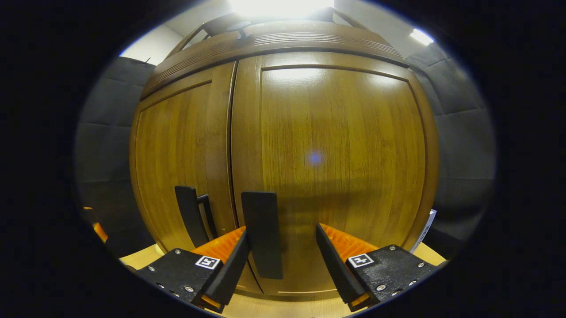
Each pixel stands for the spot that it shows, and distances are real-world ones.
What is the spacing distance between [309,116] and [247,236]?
14.8 centimetres

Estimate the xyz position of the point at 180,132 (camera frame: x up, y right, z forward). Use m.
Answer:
(0.047, -0.143, 0.152)

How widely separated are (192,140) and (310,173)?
0.149 m

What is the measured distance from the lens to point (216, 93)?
144mm

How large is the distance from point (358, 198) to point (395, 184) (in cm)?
5.2

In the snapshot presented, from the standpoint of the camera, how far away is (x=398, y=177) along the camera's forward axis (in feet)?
0.409

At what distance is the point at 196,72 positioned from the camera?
0.147 metres

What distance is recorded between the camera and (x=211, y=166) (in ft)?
0.490

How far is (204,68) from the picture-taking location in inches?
5.72

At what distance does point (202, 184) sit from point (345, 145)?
0.559ft

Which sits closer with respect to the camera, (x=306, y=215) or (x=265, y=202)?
(x=265, y=202)

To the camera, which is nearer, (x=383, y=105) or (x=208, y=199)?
(x=383, y=105)

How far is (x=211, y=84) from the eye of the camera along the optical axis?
0.473 feet

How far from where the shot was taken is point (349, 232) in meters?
0.135

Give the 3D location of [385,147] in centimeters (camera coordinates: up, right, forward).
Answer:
(1.8, 11.2, 12.6)

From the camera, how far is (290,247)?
14.3 cm

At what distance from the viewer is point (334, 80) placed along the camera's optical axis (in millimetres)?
129

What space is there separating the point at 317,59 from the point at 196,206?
0.782ft

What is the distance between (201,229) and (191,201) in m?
0.038

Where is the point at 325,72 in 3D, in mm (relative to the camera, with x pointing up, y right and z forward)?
(120, 48, 129)
